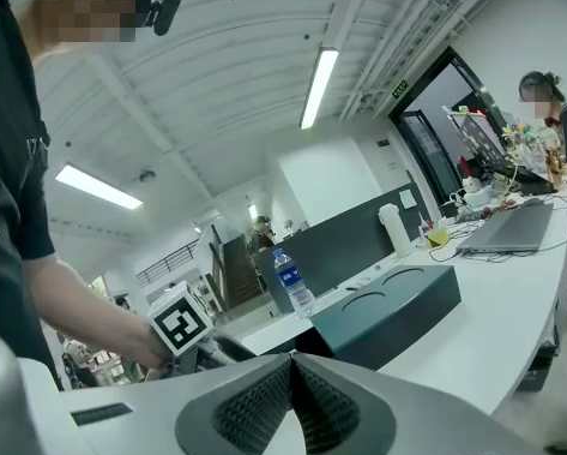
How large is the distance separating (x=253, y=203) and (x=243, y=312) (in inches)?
95.03

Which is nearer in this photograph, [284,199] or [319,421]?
[319,421]

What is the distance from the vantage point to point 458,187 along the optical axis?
266.8cm

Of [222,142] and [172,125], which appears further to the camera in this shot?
[222,142]

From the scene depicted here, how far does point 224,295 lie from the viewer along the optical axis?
12.581 ft

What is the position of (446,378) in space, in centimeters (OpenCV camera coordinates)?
(17.9, 15.6, 10.8)

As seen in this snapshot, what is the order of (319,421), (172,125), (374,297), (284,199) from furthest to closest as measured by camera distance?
(284,199)
(172,125)
(374,297)
(319,421)

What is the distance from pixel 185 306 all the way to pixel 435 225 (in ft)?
3.099

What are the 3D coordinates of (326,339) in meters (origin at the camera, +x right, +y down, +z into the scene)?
(0.061, 0.157, 0.221)

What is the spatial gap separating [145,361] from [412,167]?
13.267 ft

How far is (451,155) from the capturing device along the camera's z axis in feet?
8.702

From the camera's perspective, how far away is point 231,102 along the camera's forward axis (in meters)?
1.938

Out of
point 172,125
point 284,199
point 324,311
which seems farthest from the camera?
point 284,199

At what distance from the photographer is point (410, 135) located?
2.908 m

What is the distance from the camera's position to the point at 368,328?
19.7cm

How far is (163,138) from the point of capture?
1.722 metres

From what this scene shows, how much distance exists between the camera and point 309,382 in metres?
0.070

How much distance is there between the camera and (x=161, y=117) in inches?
63.36

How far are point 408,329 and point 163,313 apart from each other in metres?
0.332

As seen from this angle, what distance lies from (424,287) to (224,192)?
3.800m

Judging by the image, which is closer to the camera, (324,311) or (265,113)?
(324,311)

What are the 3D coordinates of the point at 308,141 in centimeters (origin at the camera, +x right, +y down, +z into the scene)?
(38.1, -137.7, 280.4)

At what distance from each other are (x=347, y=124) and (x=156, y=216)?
3.900 m
